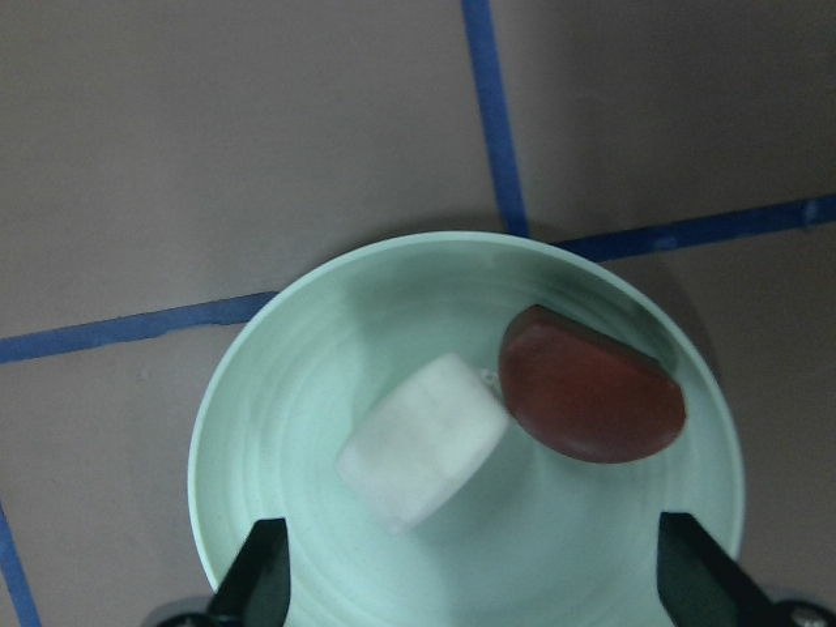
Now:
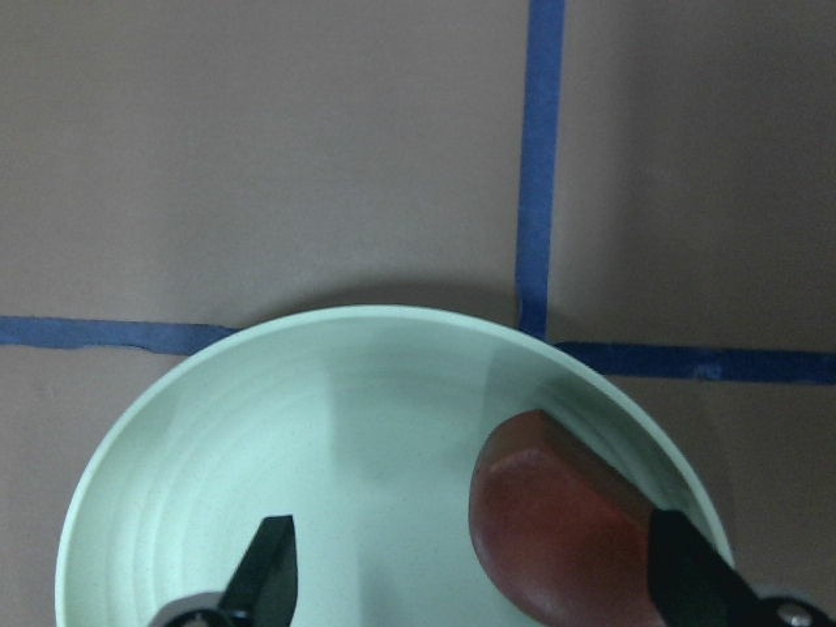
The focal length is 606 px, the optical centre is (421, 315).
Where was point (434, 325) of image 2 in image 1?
[441, 248]
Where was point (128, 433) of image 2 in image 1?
[223, 385]
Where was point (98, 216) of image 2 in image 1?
[155, 226]
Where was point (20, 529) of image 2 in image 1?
[144, 495]
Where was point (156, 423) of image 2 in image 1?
[241, 375]
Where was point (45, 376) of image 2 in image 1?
[139, 366]
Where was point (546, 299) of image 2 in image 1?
[525, 214]
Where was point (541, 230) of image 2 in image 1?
[509, 158]
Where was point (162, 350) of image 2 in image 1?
[230, 321]
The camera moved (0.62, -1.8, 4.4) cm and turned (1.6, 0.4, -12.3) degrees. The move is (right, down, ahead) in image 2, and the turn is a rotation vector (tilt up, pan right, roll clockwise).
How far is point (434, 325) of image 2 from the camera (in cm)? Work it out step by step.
Same point in image 1: (441, 248)
Lens distortion: small
Without the rotation = (441, 248) rotated by (-1.6, -0.4, 12.3) degrees = (449, 270)
Shift in y = 270 - 325 = -55 px
Pixels from centre = 270 - 315 = -45 px
Depth = (focal length * move down - pixels from centre * move ahead) / shift = (606 * (-1.8) - (-45) * 4.4) / (-55) = (-1090.8 - (-198)) / (-55) = -892.8 / (-55) = 16.2 cm
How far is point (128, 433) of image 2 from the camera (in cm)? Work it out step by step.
Same point in image 1: (223, 385)
Lens distortion: small
Without the rotation = (223, 385) rotated by (-1.6, -0.4, 12.3) degrees = (206, 358)
Shift in x = 206 - 128 = 78 px
Pixels from centre = 206 - 421 = -215 px
Depth = (focal length * move right - pixels from centre * move ahead) / shift = (606 * 0.62 - (-215) * 4.4) / 78 = (375.72 - (-946)) / 78 = 1321.72 / 78 = 16.9 cm
